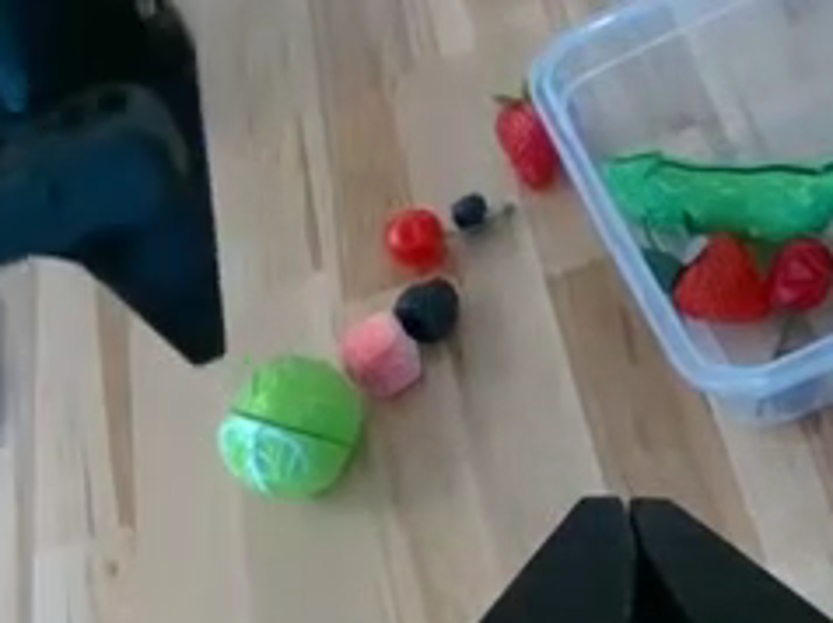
Is the red strawberry seen at (519, 134)'s center x pixel coordinate greater than the green ball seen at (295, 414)'s?
=> yes
To keep the red strawberry seen at (519, 134) from colliding with the green ball, which sideways direction in the image should it not be moved, left or right?
=> left
